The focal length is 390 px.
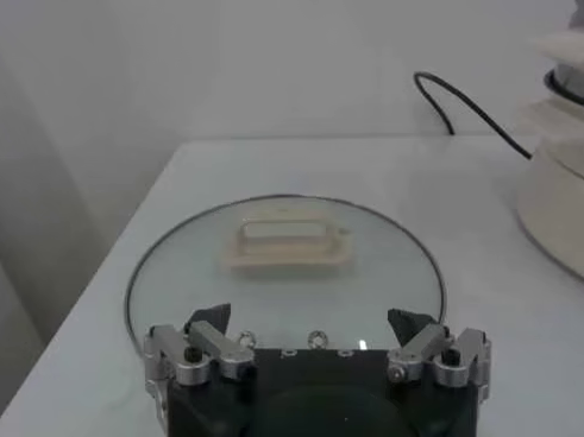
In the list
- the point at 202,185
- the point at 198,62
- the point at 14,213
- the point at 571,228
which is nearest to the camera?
the point at 571,228

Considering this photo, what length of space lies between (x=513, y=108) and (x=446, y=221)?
323 mm

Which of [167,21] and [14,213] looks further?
[14,213]

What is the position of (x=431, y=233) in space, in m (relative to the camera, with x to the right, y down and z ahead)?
(0.147, 0.016, 0.417)

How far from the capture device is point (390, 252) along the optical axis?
1.260 feet

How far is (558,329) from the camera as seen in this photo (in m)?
0.30

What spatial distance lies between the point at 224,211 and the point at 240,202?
0.093ft

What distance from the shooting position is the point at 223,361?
5.78 inches

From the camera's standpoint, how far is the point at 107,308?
1.083 ft

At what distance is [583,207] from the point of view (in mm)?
327

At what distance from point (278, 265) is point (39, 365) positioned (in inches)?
8.00

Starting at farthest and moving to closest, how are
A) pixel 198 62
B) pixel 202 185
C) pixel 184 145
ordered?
1. pixel 184 145
2. pixel 198 62
3. pixel 202 185

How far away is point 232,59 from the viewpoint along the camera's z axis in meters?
0.58

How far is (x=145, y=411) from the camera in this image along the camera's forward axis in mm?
249

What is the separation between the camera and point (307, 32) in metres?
0.56

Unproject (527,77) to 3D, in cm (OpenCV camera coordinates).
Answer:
(36.4, -21.8, 60.9)

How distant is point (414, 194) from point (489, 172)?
0.13 m

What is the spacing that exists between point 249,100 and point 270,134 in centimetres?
6.4

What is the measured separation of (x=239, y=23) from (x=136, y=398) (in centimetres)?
49.2

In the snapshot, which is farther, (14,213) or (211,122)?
(14,213)

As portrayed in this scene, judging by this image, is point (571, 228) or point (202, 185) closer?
point (571, 228)

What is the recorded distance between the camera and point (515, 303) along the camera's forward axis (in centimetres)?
32.9

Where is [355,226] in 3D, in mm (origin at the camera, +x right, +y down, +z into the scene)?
(68, 8, 423)
